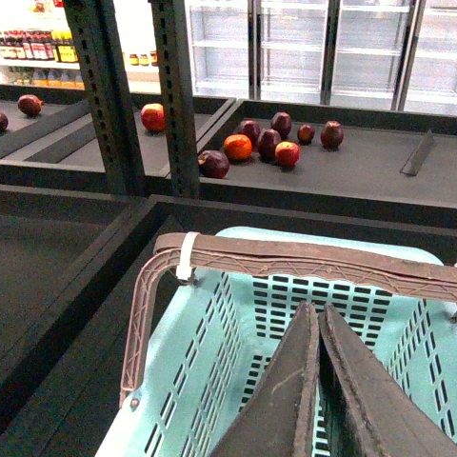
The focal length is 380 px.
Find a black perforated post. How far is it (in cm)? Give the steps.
Pixel: (89, 18)
Endpoints: (88, 100), (129, 93)
Span in pixels = sqrt((129 - 88)**2 + (100 - 93)**2) = 42 px
Actual span ~ 7.8 cm
Distance from the camera = focal length * actual span / span in pixels = 380 * 7.8 / 42 = 70.6 cm
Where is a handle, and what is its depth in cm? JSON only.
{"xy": [407, 278], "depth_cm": 26.3}
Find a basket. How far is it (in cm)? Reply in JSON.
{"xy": [422, 359], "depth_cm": 41.6}
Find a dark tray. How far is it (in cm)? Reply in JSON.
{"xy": [67, 418], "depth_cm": 5.4}
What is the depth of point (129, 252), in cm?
69.3
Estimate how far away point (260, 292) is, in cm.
52.8
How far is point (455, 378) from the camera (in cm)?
33.8
